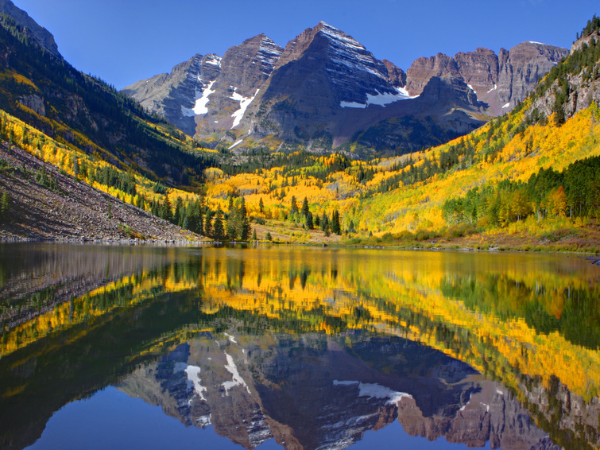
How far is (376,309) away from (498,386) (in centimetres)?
1054

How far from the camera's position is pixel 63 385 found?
1018 centimetres

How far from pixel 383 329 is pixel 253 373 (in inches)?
279

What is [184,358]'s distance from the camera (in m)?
13.0

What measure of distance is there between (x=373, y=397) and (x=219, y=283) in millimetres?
20474

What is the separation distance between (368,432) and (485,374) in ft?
15.9

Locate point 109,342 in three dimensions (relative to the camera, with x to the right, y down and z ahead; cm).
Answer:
(-620, 382, 1380)

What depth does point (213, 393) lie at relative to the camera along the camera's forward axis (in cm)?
1079

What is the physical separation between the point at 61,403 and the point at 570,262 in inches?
2513

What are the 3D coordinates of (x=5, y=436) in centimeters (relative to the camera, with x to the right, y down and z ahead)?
(-545, 391, 779)

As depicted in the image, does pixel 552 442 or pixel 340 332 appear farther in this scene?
pixel 340 332

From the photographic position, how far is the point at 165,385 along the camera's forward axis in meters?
10.9

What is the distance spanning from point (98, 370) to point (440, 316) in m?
15.1

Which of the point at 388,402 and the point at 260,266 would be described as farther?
the point at 260,266

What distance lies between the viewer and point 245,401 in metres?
10.4

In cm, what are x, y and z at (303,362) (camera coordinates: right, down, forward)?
(11, 423, 1315)

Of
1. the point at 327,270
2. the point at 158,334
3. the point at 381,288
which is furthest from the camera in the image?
the point at 327,270

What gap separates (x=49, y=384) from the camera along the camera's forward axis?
1016 centimetres

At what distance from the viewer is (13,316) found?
15.8 metres

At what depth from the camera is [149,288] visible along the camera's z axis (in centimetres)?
2594

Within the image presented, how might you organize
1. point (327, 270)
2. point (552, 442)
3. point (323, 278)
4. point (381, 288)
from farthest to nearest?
point (327, 270)
point (323, 278)
point (381, 288)
point (552, 442)

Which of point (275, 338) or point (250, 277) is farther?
point (250, 277)

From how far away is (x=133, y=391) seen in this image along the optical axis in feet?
34.2
